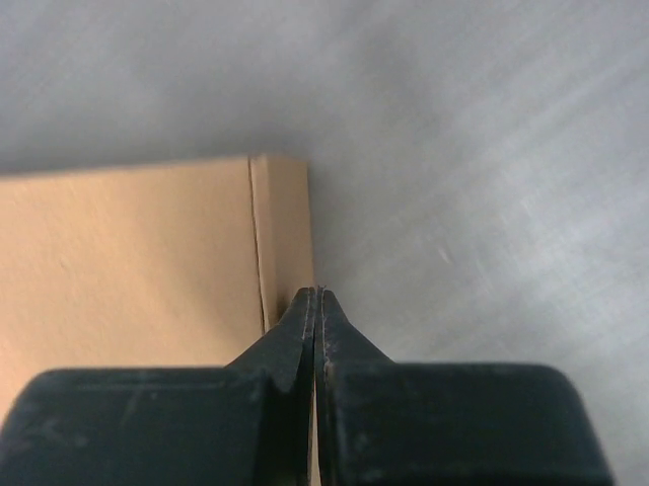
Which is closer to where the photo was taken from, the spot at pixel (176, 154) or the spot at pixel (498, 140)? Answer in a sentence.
Looking at the spot at pixel (176, 154) and the spot at pixel (498, 140), the camera sits closer to the spot at pixel (498, 140).
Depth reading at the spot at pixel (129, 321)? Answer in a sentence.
The spot at pixel (129, 321) lies at roughly 16.0 centimeters from the camera.
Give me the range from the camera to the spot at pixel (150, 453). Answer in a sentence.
From the viewpoint of this photo, the spot at pixel (150, 453) is 3.0 centimeters away.
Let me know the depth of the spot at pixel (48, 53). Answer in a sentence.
Measured from the camera, the spot at pixel (48, 53) is 20.4 centimeters away.
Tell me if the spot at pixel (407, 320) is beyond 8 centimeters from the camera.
Yes
